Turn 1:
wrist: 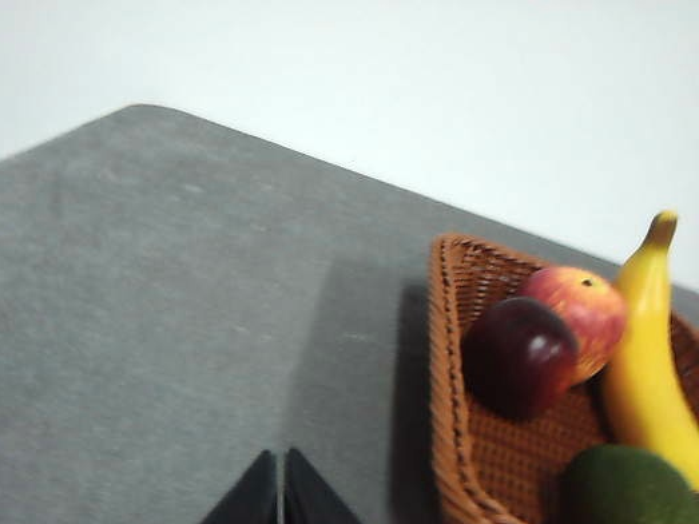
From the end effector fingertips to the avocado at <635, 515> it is 19.0 centimetres.
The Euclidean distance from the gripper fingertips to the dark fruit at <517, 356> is 24.7 centimetres.
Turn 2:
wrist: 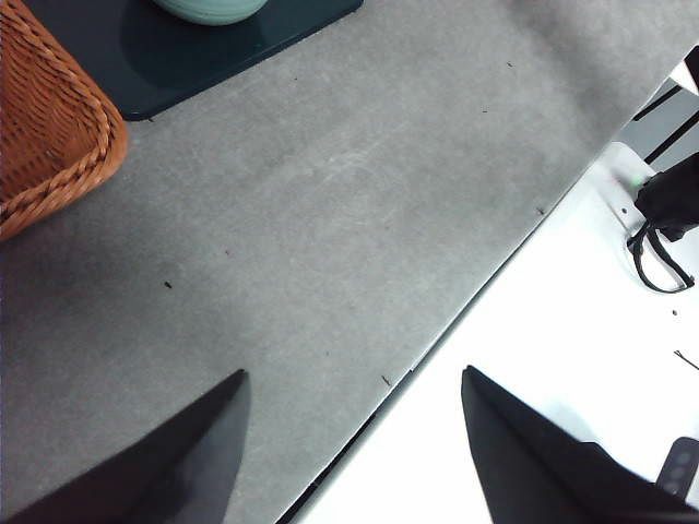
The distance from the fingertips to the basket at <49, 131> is 28.1 centimetres.
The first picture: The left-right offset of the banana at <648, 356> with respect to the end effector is 22.7 centimetres right.
